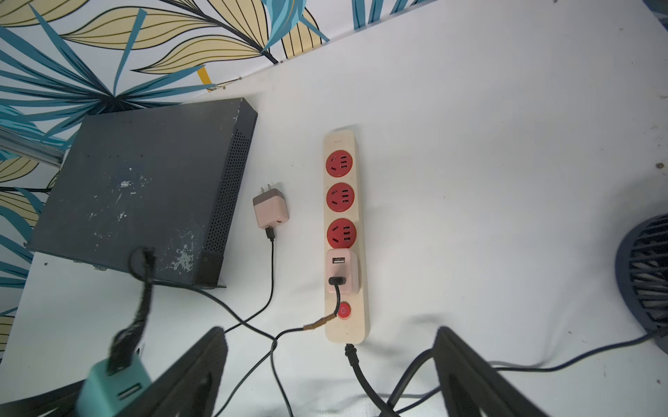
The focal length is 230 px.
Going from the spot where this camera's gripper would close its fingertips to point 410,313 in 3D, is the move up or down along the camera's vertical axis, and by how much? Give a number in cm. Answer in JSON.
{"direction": "down", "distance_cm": 6.4}

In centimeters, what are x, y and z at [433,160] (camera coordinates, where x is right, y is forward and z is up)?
(13.8, 30.8, 5.5)

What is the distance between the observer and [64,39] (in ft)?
1.303

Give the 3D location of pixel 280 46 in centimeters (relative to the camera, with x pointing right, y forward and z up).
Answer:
(-9.2, 45.3, 28.6)

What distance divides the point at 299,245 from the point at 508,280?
24.8 cm

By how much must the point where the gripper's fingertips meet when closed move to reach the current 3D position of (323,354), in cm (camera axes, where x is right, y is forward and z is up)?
(-0.6, 18.7, -11.7)

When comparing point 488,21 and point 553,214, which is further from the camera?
point 488,21

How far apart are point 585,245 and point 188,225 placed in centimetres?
47.9

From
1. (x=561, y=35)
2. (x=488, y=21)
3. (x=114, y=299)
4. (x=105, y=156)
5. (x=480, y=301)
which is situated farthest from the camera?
(x=105, y=156)

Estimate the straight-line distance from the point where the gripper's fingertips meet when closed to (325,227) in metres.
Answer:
0.204

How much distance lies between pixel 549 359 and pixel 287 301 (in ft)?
0.919

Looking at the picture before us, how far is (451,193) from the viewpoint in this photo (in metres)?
0.290

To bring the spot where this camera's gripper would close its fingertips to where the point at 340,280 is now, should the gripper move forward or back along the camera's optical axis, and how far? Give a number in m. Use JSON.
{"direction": "forward", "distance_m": 0.117}

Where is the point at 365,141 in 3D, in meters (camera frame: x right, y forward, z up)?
(0.055, 0.347, 0.088)

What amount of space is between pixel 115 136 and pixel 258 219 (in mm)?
388

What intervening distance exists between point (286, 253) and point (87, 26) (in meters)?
0.481

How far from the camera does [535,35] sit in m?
0.313

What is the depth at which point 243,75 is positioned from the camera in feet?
1.622

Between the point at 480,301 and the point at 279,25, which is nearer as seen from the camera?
the point at 480,301

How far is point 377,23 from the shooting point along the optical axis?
42.7 centimetres

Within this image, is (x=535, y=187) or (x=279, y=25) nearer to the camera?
(x=535, y=187)

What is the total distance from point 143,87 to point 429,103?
1.848 ft

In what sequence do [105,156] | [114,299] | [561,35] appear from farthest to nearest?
[105,156], [114,299], [561,35]

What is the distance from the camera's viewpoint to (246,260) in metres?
0.351

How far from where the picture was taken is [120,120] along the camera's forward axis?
1.583 feet

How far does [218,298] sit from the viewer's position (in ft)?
1.139

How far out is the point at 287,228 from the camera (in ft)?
1.134
